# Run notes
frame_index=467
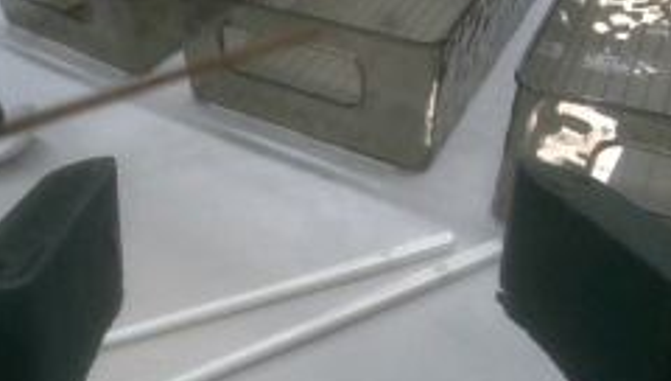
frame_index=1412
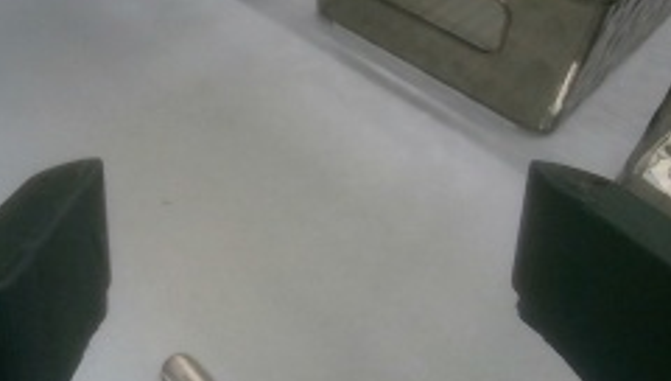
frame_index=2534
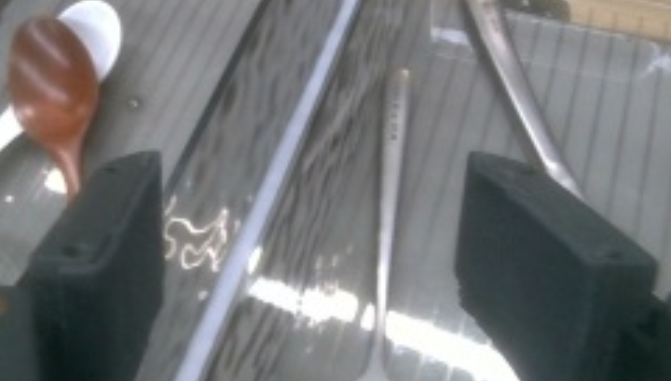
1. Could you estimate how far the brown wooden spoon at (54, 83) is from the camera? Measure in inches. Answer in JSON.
{"estimate_in": 10}
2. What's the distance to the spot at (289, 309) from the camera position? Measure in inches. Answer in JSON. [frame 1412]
{"estimate_in": 9}
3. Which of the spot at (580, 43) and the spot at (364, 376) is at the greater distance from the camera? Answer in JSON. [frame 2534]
{"estimate": "spot at (580, 43)"}
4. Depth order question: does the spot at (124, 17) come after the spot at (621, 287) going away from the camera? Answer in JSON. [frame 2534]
{"estimate": true}
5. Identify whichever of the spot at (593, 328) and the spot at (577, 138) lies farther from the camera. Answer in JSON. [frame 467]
{"estimate": "spot at (577, 138)"}
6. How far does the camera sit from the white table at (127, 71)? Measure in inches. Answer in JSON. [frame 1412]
{"estimate_in": 13}
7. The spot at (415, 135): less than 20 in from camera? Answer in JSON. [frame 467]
{"estimate": true}
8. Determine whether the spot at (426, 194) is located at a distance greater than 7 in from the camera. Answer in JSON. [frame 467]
{"estimate": true}
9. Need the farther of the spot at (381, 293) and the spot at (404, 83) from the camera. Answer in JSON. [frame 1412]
{"estimate": "spot at (404, 83)"}
